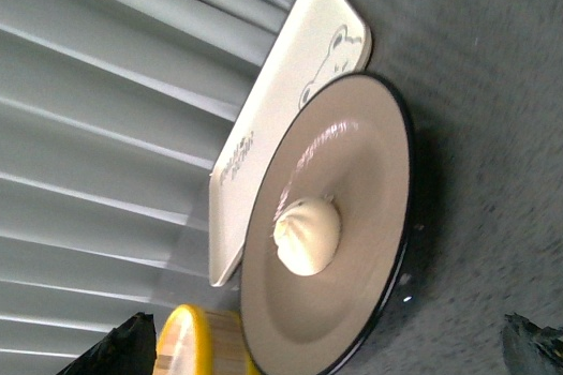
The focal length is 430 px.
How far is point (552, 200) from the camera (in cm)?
19.1
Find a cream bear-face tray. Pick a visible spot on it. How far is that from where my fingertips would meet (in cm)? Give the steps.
Where the fingertips would meet: at (317, 326), depth ≈ 10.0 cm
Cream bear-face tray: at (322, 43), depth ≈ 48.5 cm
Ahead = object depth - fingertip depth = 48.5 - 10.0 = 38.5 cm
Right of the fingertips ≈ 3.6 cm
Down from the fingertips ≈ -23.6 cm
Total distance = sqrt(ahead^2 + right^2 + down^2) = sqrt(38.5^2 + 3.6^2 + (-23.6)^2) = 45.3 cm
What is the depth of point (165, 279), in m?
0.960
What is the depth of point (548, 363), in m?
0.083
